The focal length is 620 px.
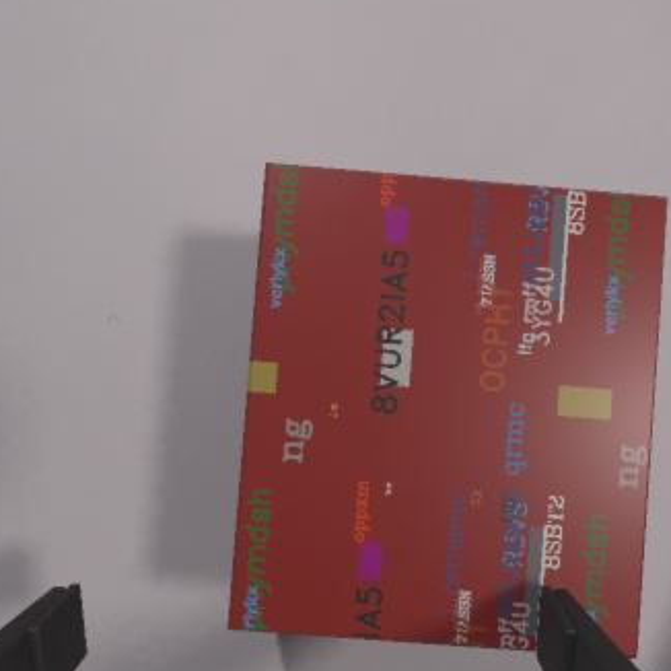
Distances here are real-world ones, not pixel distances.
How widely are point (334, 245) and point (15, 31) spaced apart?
0.390 ft

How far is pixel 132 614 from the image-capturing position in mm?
154

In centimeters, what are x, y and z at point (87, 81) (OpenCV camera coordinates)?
(-6.4, -6.4, 17.5)

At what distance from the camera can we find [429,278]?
4.60 inches

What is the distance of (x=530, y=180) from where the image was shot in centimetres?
16.9

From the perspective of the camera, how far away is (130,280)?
0.167 meters

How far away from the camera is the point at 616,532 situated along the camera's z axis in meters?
0.109

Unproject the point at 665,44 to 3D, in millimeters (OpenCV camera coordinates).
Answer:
(88, -76, 173)

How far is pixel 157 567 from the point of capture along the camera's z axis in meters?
0.156

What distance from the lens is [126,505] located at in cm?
15.8

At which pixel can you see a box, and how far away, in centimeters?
(445, 408), 11.3 centimeters

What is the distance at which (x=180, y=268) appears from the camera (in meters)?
0.167
